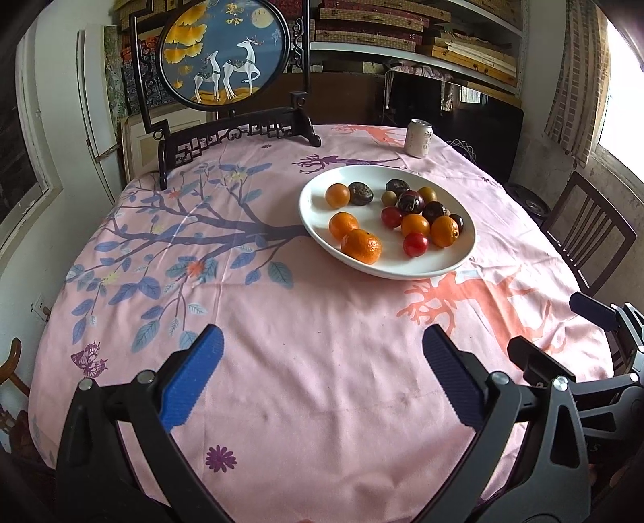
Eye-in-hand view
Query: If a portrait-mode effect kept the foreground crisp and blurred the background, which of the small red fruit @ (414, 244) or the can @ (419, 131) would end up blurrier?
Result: The can.
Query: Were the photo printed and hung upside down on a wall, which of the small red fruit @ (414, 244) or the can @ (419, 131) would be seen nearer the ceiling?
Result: The small red fruit.
